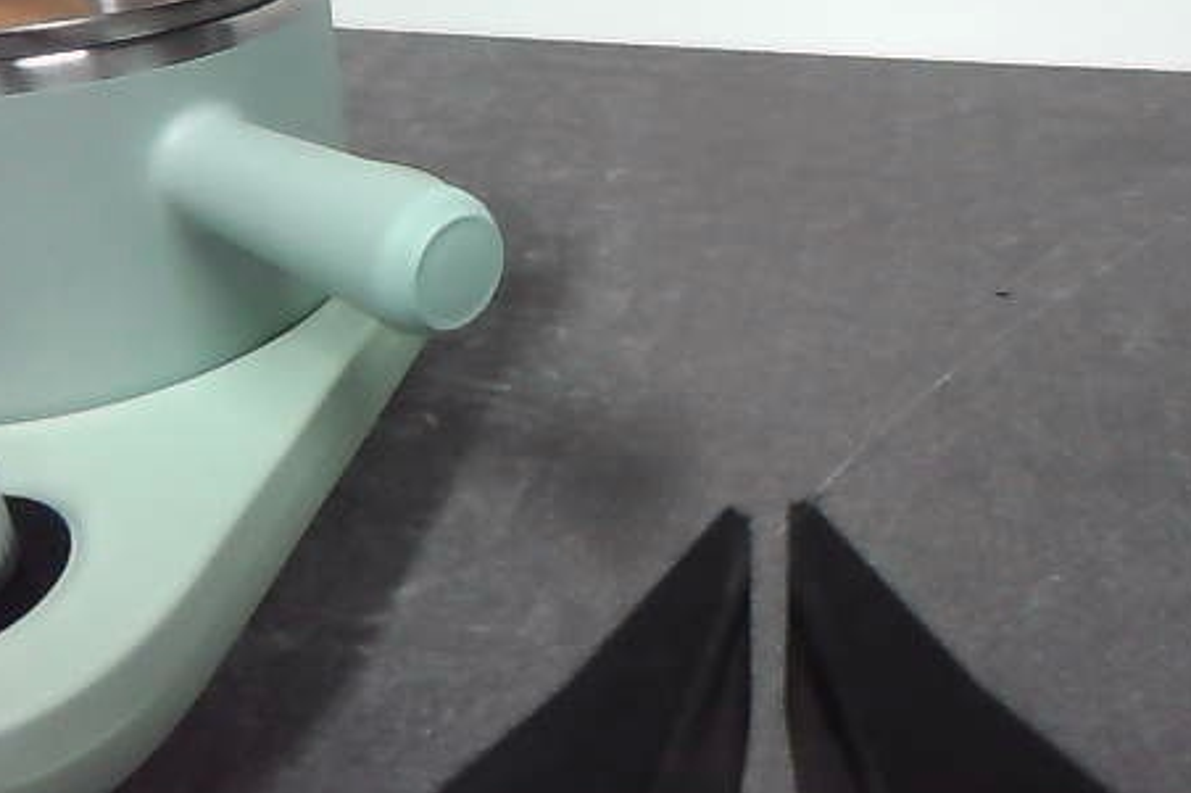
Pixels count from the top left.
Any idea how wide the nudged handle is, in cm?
2.7 centimetres.
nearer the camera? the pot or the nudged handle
The nudged handle.
